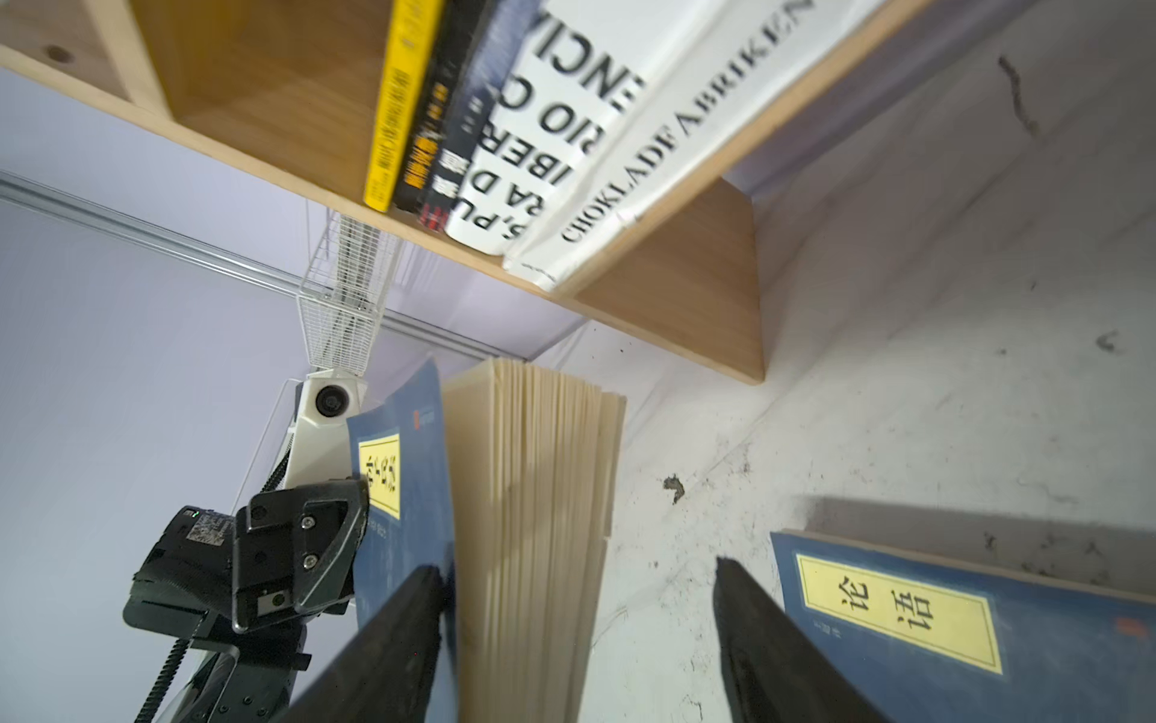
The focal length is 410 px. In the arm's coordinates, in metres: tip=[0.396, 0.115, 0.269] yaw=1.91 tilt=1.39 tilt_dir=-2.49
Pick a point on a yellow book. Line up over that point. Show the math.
Yellow book: pixel (423, 31)
Spot straight below the gripper: (566, 583)
Offset right in the picture ≈ 0.040 m (measured in the arm's xy plane; from this camera angle, the point appears left of the landing spot)
Offset up in the picture ≈ 0.131 m
Picture right, in the arm's axes = (cos(yaw), sin(yaw)) = (cos(1.91), sin(1.91)) = (-0.333, 0.943)
Picture up, in the arm's axes = (-sin(yaw), cos(yaw)) = (-0.943, -0.333)
Move = offset right * picture right + offset up * picture up = 0.040 * (-0.333, 0.943) + 0.131 * (-0.943, -0.333) = (-0.137, -0.006) m
Goal = tip + move = (0.396, 0.115) + (-0.137, -0.006) = (0.259, 0.109) m
Length of the move = sqrt((-0.137)^2 + (-0.006)^2) = 0.137 m
Lined up before moving (within 0.02 m)? 0.137 >= 0.02, so no
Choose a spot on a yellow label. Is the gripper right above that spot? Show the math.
Yellow label: pixel (937, 619)
Spot straight below the gripper: (566, 583)
Offset right in the picture ≈ -0.017 m (measured in the arm's xy plane; from this camera angle, the point appears right of the landing spot)
Offset up in the picture ≈ 0.017 m (measured in the arm's xy plane; from this camera angle, the point appears below the landing spot)
Picture right, in the arm's axes = (cos(yaw), sin(yaw)) = (cos(1.91), sin(1.91)) = (-0.333, 0.943)
Picture up, in the arm's axes = (-sin(yaw), cos(yaw)) = (-0.943, -0.333)
Move = offset right * picture right + offset up * picture up = -0.017 * (-0.333, 0.943) + 0.017 * (-0.943, -0.333) = (-0.010, -0.022) m
Goal = tip + move = (0.396, 0.115) + (-0.010, -0.022) = (0.386, 0.093) m
Length of the move = sqrt((-0.010)^2 + (-0.022)^2) = 0.024 m
Lined up (within 0.02 m)? 0.024 >= 0.02, so no
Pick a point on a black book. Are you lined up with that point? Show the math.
Black book: pixel (491, 71)
Spot straight below the gripper: (566, 583)
Offset right in the picture ≈ 0.037 m (measured in the arm's xy plane; from this camera angle, the point appears left of the landing spot)
Offset up in the picture ≈ 0.146 m
Picture right, in the arm's axes = (cos(yaw), sin(yaw)) = (cos(1.91), sin(1.91)) = (-0.333, 0.943)
Picture up, in the arm's axes = (-sin(yaw), cos(yaw)) = (-0.943, -0.333)
Move = offset right * picture right + offset up * picture up = 0.037 * (-0.333, 0.943) + 0.146 * (-0.943, -0.333) = (-0.150, -0.014) m
Goal = tip + move = (0.396, 0.115) + (-0.150, -0.014) = (0.246, 0.101) m
Length of the move = sqrt((-0.150)^2 + (-0.014)^2) = 0.151 m
Lined up (within 0.02 m)? 0.151 >= 0.02, so no
